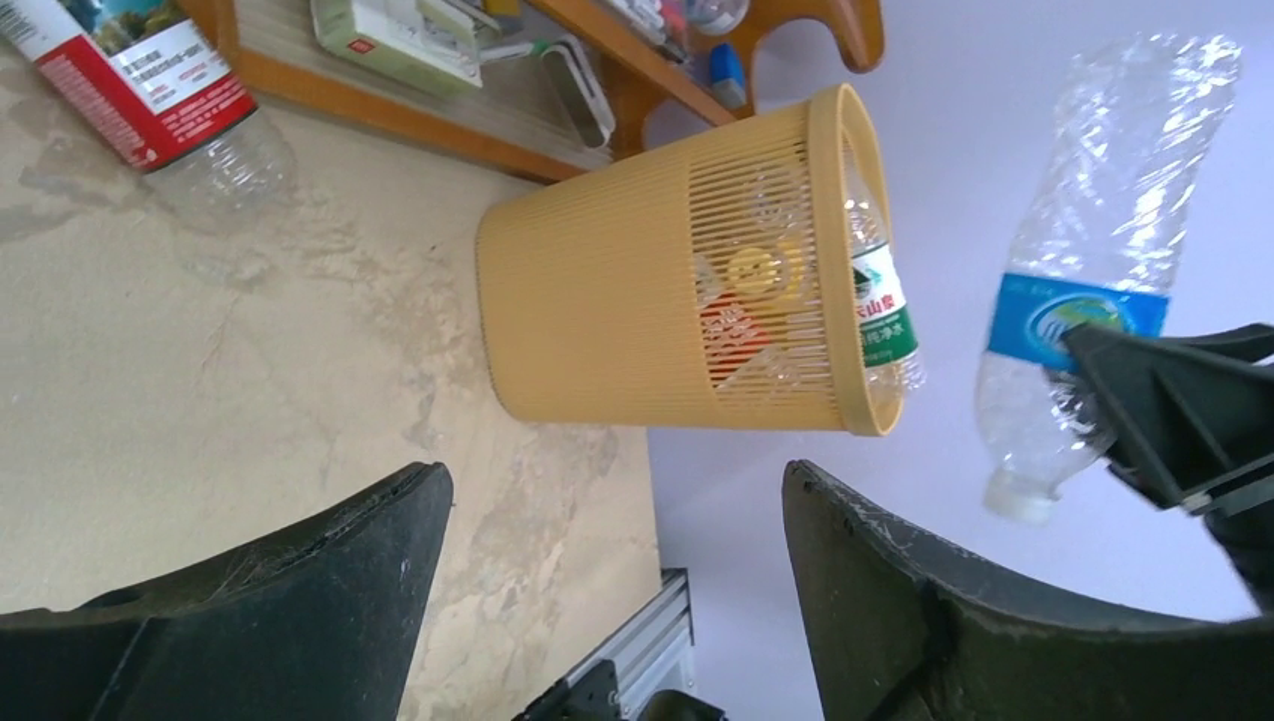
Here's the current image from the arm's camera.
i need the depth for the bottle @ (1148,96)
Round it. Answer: Approx. 28 centimeters
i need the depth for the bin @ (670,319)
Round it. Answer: Approx. 44 centimeters
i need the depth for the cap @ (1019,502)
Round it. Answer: Approx. 31 centimeters
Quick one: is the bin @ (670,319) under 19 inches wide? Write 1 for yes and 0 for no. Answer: 1
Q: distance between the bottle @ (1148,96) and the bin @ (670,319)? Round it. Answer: Approx. 27 centimeters
